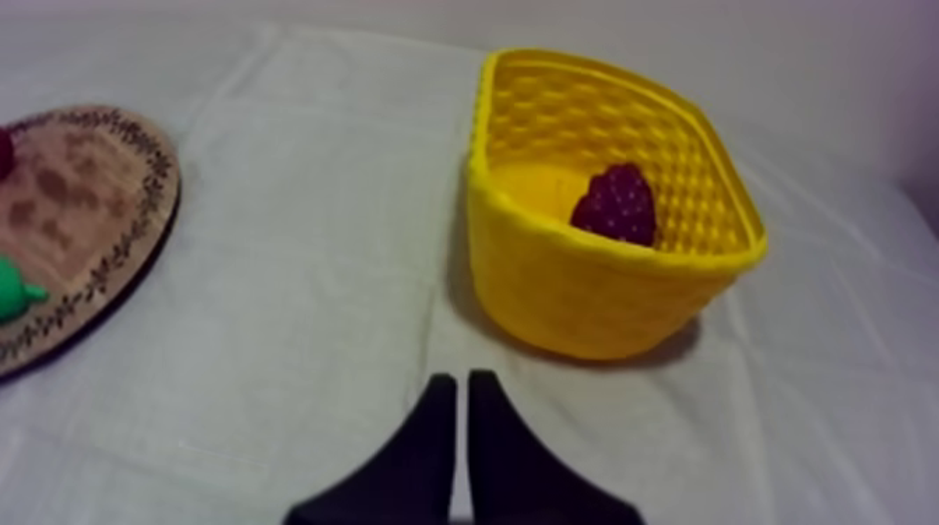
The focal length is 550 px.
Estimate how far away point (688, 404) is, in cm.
32.6
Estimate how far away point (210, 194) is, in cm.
36.6
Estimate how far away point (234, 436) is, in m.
0.251
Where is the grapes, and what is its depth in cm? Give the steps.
Location: (616, 204)
Edges: (588, 190), (655, 211)
Size in the image = √((655 − 588)² + (211 − 190)²) = 70 px
True size ≈ 5.1 cm
Distance = focal length × true size / size in the image = 550 × 5.1 / 70 = 40.1 cm
